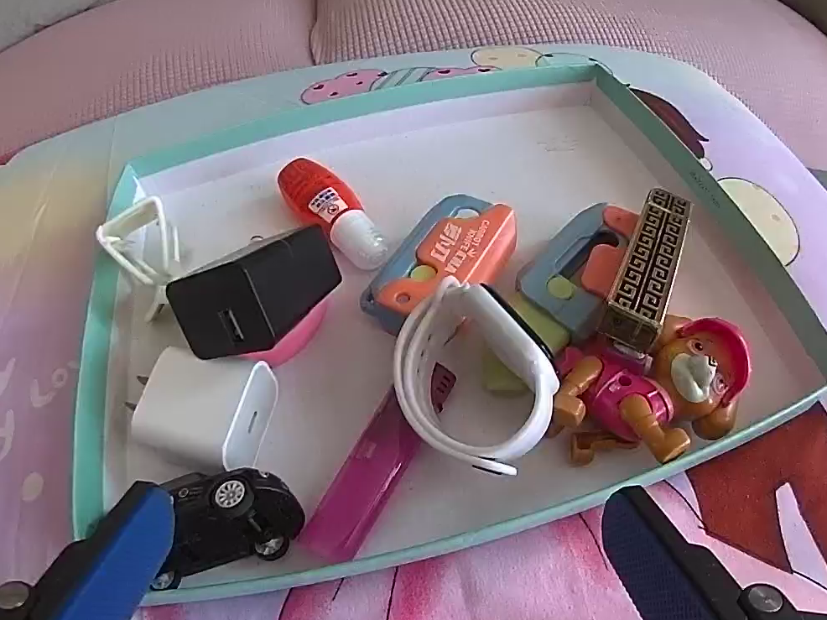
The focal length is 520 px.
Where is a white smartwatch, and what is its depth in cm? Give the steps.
Position in the image: (441, 313)
Opposite edges: (421, 437), (526, 328)
Size in pixels = sqrt((526 - 421)**2 + (437 - 328)**2) = 151 px
True size ~ 4.6 cm
Distance = focal length * true size / size in pixels = 520 * 4.6 / 151 = 15.8 cm
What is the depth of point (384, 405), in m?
0.186
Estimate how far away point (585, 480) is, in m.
0.167
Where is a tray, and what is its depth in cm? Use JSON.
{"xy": [548, 143], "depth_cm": 26.9}
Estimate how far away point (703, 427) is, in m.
0.156
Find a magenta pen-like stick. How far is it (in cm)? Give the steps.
Position in the image: (385, 449)
Opposite edges: (342, 465), (390, 494)
Size in pixels = sqrt((390 - 342)**2 + (494 - 465)**2) = 56 px
True size ~ 1.9 cm
Distance = focal length * true size / size in pixels = 520 * 1.9 / 56 = 17.6 cm
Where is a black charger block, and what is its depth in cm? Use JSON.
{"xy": [236, 305], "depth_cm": 16.0}
